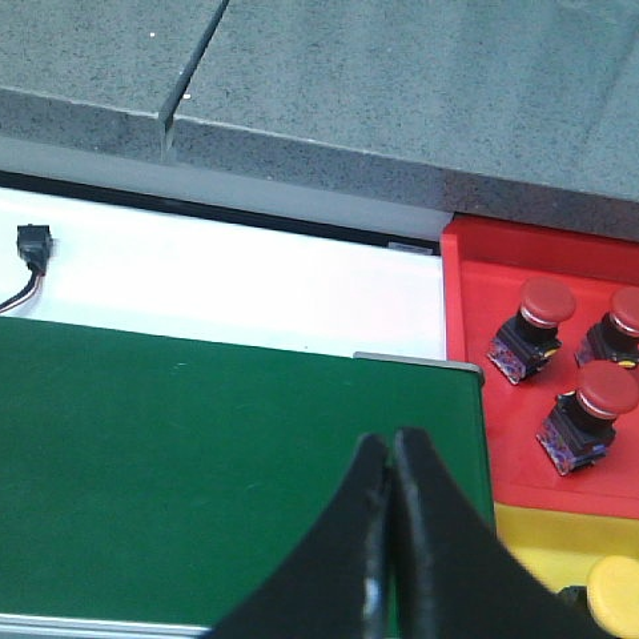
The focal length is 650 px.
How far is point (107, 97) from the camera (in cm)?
45.9
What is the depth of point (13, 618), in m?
0.263
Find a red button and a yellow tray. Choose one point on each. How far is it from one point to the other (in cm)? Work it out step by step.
Red button: pixel (547, 298), depth ≈ 43.0 cm
Yellow tray: pixel (557, 545), depth ≈ 39.1 cm
Difference in the image plane ≈ 14.6 cm
Depth difference = 43.0 − 39.1 = 3.9 cm
Total distance = √(difference in the image plane² + depth difference²) = √(14.6² + 3.9²) = 15.1 cm
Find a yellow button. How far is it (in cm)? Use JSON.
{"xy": [627, 605], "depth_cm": 30.1}
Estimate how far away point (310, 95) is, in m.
0.511
